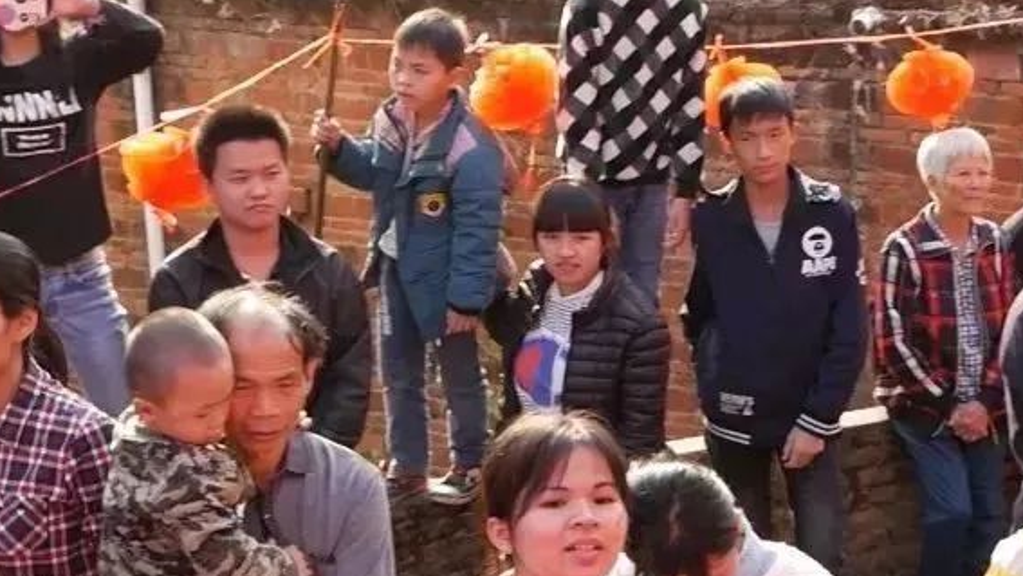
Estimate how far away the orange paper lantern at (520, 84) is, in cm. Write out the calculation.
Edges: (517, 43), (517, 134)
Real span ≈ 28.2 cm
Span in pixels = 134 - 43 = 91 px
Focal length ≈ 1930 px
Distance = focal length · real span / span in pixels = 1930 · 28.2 / 91 = 598.1 cm
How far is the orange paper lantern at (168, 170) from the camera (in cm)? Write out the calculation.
Edges: (151, 128), (176, 216)
Real span ≈ 27.7 cm
Span in pixels = √((176 - 151)² + (216 - 128)²) = 91 px
Distance = focal length · real span / span in pixels = 1930 · 27.7 / 91 = 587.5 cm
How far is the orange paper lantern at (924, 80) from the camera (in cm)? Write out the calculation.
Edges: (892, 68), (968, 98)
Real span ≈ 29.2 cm
Span in pixels = √((968 - 892)² + (98 - 68)²) = 82 px
Distance = focal length · real span / span in pixels = 1930 · 29.2 / 82 = 687.3 cm
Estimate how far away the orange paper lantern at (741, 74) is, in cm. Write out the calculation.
Edges: (707, 124), (777, 71)
Real span ≈ 30.9 cm
Span in pixels = √((777 - 707)² + (124 - 71)²) = 88 px
Distance = focal length · real span / span in pixels = 1930 · 30.9 / 88 = 677.7 cm
